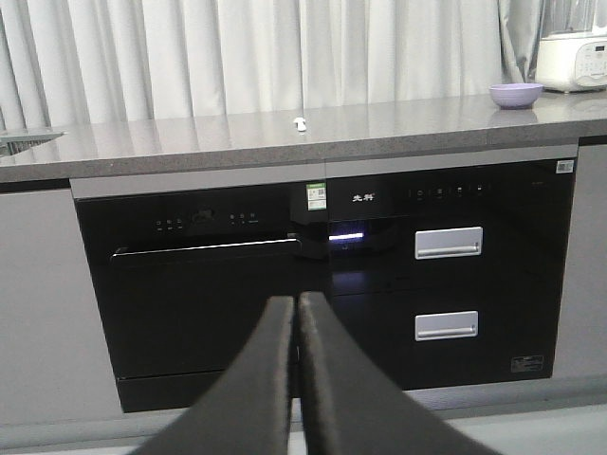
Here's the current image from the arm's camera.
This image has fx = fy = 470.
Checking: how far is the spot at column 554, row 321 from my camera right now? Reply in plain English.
The spot at column 554, row 321 lies at roughly 1.25m from the camera.

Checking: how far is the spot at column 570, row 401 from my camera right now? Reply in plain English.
The spot at column 570, row 401 lies at roughly 1.35m from the camera.

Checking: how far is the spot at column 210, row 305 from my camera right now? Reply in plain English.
The spot at column 210, row 305 lies at roughly 1.15m from the camera.

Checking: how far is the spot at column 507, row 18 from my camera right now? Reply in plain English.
The spot at column 507, row 18 lies at roughly 1.58m from the camera.

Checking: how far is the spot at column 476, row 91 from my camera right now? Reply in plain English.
The spot at column 476, row 91 lies at roughly 1.67m from the camera.

